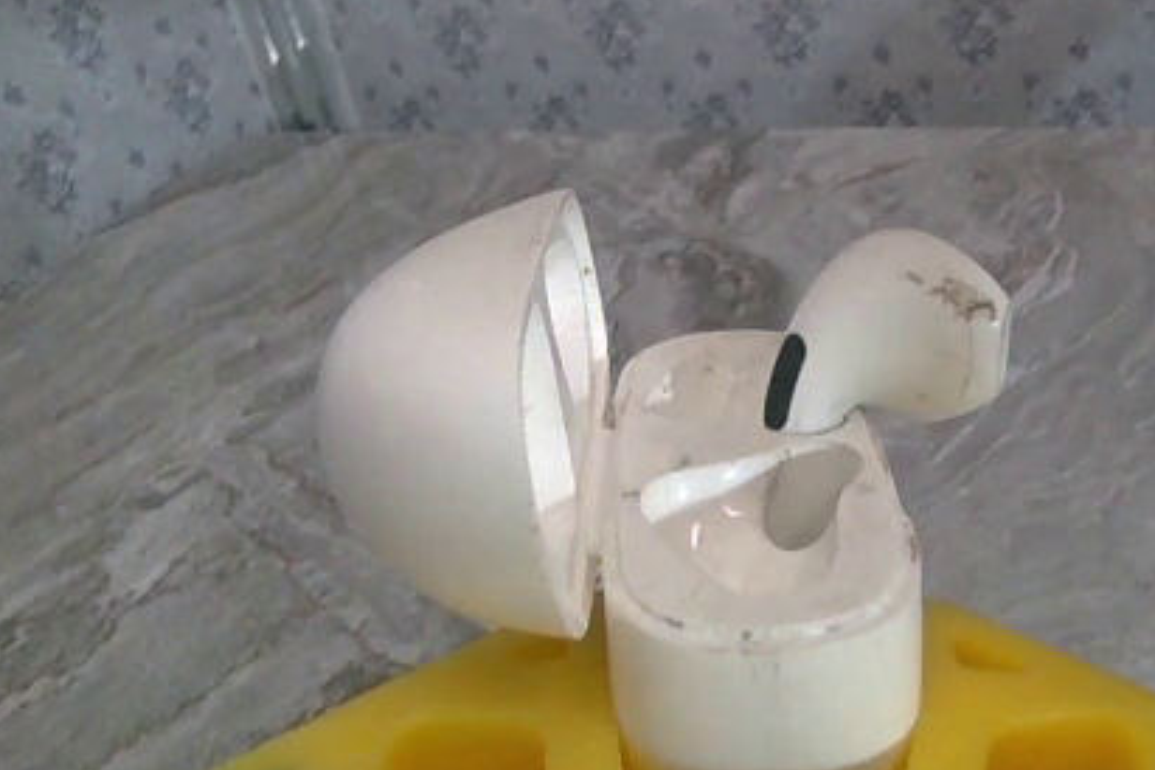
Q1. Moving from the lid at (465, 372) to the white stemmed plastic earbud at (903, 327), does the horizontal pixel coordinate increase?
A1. yes

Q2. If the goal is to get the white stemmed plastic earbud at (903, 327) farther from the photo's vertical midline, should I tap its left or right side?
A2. left

